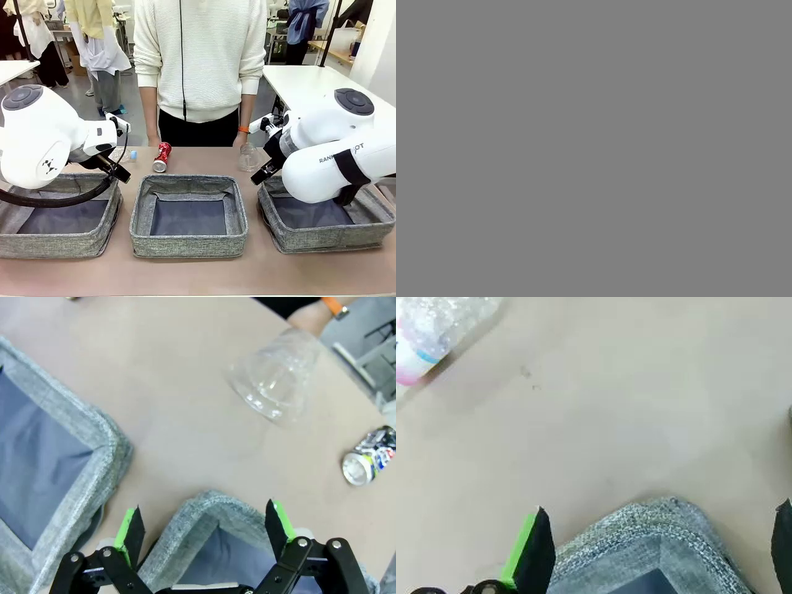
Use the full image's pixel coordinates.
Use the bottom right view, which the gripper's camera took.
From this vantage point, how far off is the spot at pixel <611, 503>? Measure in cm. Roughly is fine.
25 centimetres

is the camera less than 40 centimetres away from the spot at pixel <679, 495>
yes

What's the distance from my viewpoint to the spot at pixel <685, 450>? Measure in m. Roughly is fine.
0.24 metres

